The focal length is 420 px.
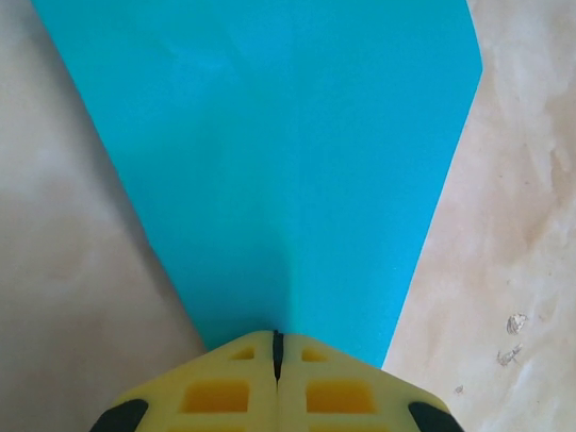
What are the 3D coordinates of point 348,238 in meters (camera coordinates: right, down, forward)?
(0.015, 0.006, 0.105)

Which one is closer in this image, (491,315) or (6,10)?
(6,10)

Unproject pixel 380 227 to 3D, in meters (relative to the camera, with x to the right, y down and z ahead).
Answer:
(0.024, 0.003, 0.109)

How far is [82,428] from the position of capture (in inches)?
3.09

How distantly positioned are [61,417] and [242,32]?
0.278 feet

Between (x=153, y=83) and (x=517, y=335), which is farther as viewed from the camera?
(x=517, y=335)

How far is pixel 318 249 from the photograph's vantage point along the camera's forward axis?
10.1 centimetres

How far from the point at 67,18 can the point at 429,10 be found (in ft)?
0.298

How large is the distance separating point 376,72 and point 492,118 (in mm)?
50

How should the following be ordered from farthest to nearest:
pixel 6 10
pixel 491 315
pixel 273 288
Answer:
pixel 491 315
pixel 273 288
pixel 6 10

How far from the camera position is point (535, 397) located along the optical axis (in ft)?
0.474

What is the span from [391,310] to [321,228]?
0.032 meters

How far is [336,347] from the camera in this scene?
0.342 feet

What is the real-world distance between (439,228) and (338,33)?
0.061 meters

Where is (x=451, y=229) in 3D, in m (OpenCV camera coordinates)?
(0.048, 0.004, 0.125)

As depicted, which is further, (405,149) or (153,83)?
(405,149)

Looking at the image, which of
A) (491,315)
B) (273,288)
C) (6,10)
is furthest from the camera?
(491,315)

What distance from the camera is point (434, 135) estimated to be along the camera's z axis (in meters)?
0.118

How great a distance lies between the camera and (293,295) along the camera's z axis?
0.321ft

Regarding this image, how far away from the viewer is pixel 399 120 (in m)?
0.111

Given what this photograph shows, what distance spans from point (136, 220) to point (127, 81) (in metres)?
0.027

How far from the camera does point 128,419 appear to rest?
59 millimetres

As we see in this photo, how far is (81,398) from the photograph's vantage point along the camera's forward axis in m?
0.078
